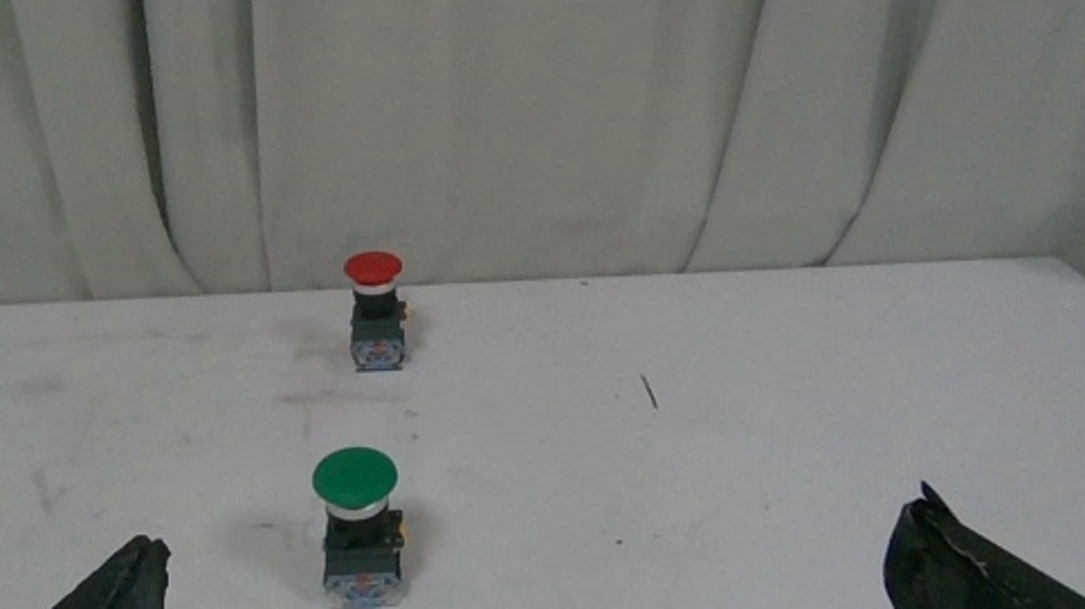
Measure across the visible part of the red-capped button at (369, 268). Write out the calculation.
Physical size ≈ 3.7 cm
Endpoints: (344, 268), (400, 268)
Size in pixels = 400 - 344 = 56 px
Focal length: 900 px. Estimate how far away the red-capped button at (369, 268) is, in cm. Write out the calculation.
Depth = focal length * physical size / size in pixels = 900 * 3.7 / 56 = 59.5 cm
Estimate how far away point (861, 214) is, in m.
0.678
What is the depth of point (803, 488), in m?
0.497
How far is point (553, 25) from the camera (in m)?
0.587
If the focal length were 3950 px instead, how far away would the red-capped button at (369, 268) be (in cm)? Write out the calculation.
Depth = focal length * physical size / size in pixels = 3950 * 3.7 / 56 = 261.0 cm
